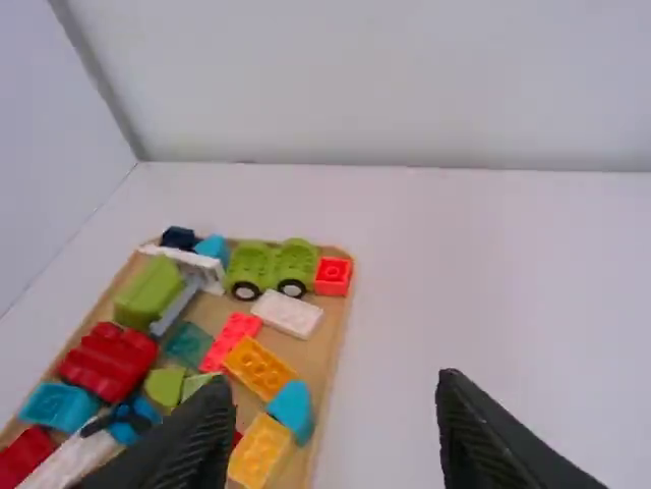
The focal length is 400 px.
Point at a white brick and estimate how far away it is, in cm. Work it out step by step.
Position in the image: (287, 314)
Opposite edges: (280, 330), (291, 298)
Span in the image = √((291 - 280)² + (330 - 298)²) = 34 px
Actual span ≈ 3.3 cm
Depth = focal length × actual span / span in the image = 400 × 3.3 / 34 = 38.8 cm
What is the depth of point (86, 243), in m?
0.51
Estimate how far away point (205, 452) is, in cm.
7.7
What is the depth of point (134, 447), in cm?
6.1
